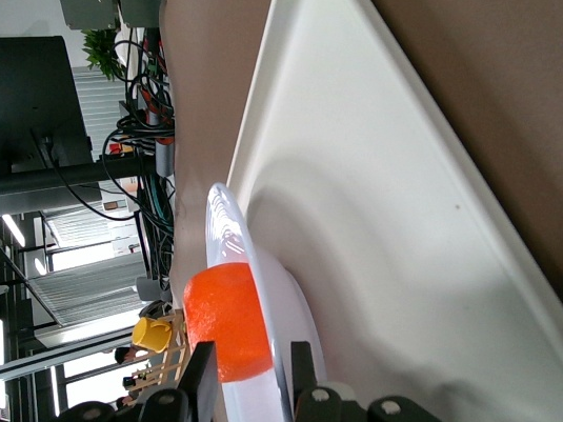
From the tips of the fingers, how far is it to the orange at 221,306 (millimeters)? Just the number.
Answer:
66
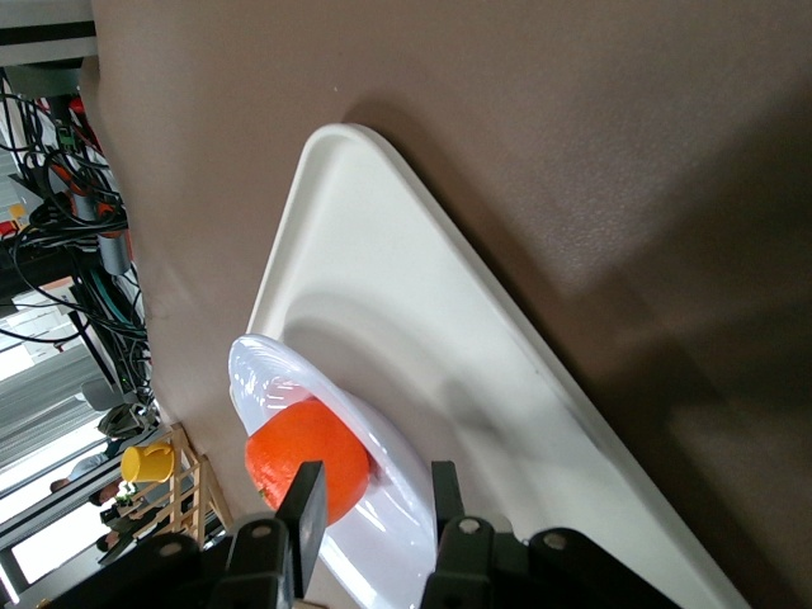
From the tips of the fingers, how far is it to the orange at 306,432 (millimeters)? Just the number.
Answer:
101
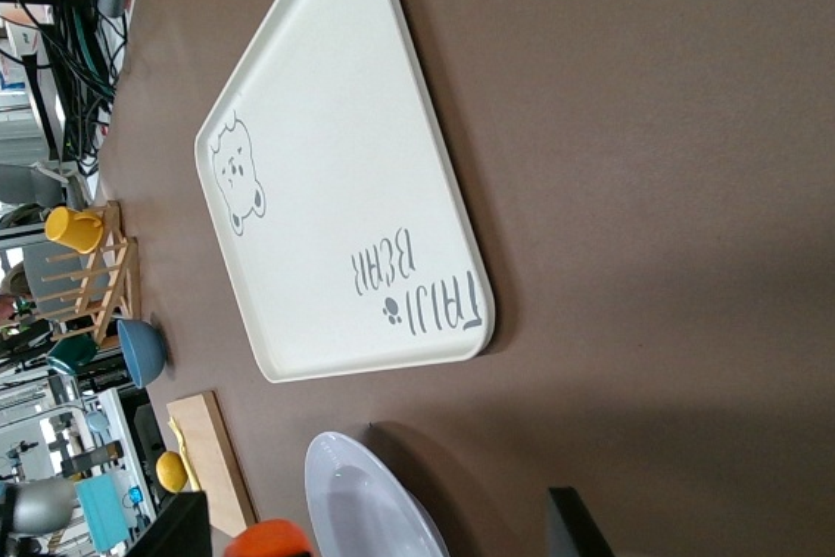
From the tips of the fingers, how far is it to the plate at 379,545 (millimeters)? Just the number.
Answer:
359
